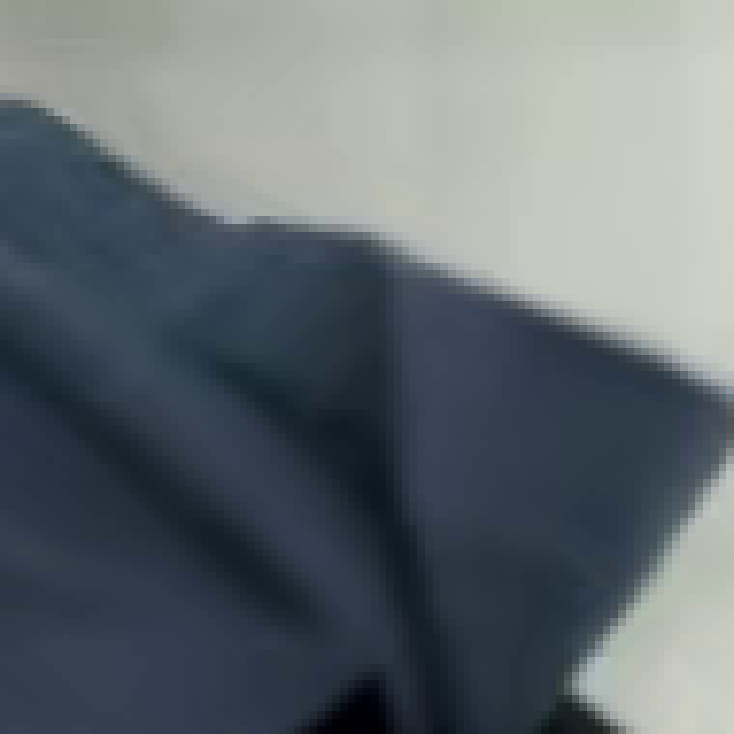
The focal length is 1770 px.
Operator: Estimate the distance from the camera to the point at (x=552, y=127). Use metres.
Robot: 0.283
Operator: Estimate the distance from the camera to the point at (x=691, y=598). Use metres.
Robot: 0.285
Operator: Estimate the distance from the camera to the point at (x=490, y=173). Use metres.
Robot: 0.286
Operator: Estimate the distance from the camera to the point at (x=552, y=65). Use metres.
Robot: 0.282
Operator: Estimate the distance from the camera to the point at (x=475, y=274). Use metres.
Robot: 0.287
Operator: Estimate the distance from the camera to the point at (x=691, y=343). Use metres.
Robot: 0.281
